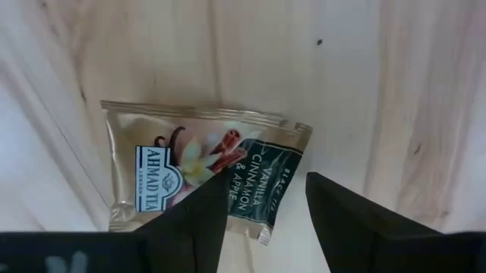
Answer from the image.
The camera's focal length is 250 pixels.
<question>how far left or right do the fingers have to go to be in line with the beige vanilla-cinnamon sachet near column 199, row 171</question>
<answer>2.7 centimeters to the left</answer>
